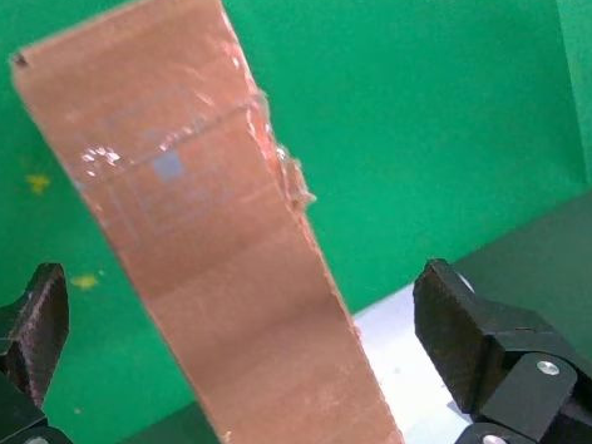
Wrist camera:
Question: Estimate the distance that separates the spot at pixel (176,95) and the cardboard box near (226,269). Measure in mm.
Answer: 45 mm.

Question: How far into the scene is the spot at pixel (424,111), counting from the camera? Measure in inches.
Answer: 16.7 in.

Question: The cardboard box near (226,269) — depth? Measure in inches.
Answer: 5.6 in.

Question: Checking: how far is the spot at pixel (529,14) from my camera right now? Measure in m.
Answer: 0.444 m.

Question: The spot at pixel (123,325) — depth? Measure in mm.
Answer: 368 mm.

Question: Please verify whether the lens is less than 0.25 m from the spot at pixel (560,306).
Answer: No.

